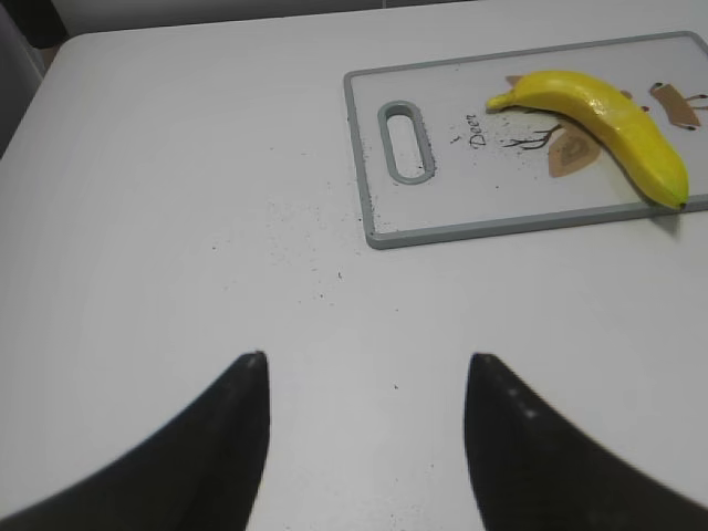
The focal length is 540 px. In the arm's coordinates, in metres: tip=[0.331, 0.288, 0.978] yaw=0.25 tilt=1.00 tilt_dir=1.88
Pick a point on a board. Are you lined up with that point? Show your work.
Board: pixel (443, 199)
Where the gripper would land, going straight down: below the image
Offset right in the image: about 0.047 m
Offset up in the image: about 0.249 m
Image right, in the arm's axes = (cos(yaw), sin(yaw)) = (cos(0.25), sin(0.25)) = (0.969, 0.247)
Image up, in the arm's axes = (-sin(yaw), cos(yaw)) = (-0.247, 0.969)
Move = offset right * image right + offset up * image up = 0.047 * (0.969, 0.247) + 0.249 * (-0.247, 0.969) = (-0.016, 0.253) m
Target = tip + move = (0.331, 0.288) + (-0.016, 0.253) = (0.315, 0.541) m
Length of the move = sqrt((-0.016)^2 + 0.253^2) = 0.254 m
Lined up (within 0.02 m)? 0.254 >= 0.02, so no
